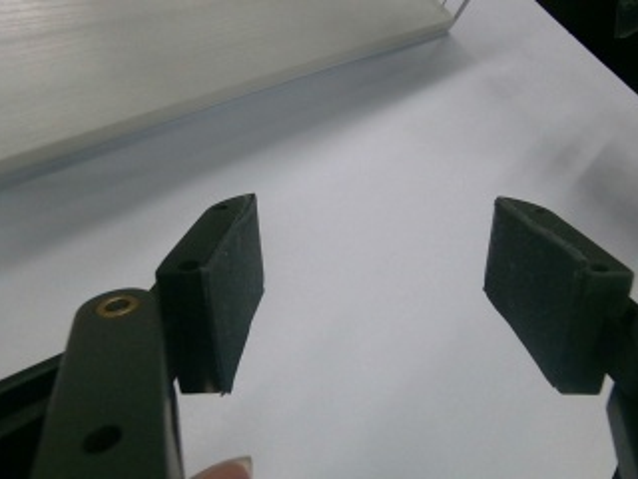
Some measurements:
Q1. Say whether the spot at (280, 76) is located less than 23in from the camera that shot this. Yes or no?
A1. yes

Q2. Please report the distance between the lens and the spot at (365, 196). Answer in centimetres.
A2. 27.3

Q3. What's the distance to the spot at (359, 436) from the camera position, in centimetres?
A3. 19.9

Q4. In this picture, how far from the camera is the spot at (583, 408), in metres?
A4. 0.245

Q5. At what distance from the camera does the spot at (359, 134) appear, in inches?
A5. 11.8

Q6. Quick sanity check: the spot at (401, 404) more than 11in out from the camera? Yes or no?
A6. no

